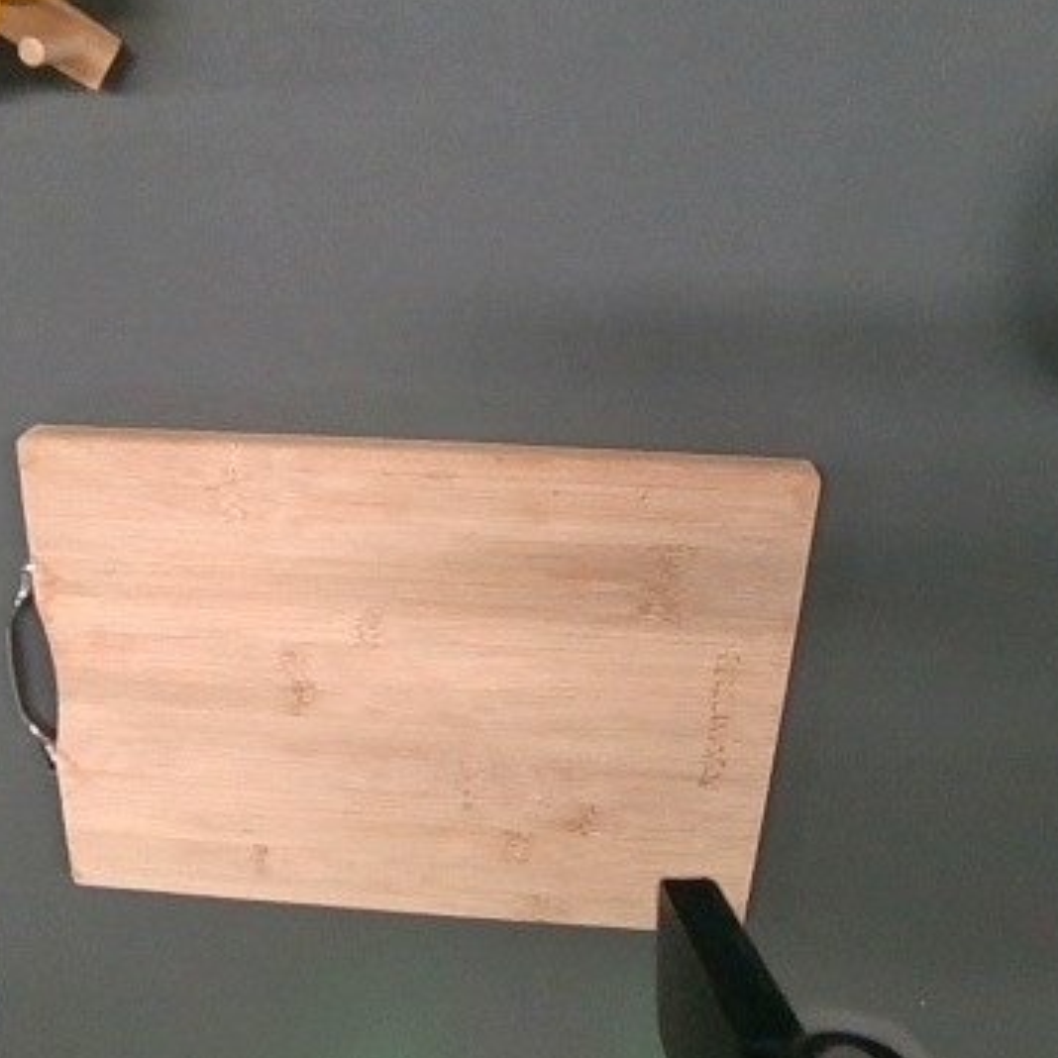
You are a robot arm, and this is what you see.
Q1. Let's figure out how wide the wooden cutting board @ (432,679) is.
A1. approx. 32.2 cm

Q2. What is the depth value of the wooden cutting board @ (432,679)?
A2. approx. 50.6 cm

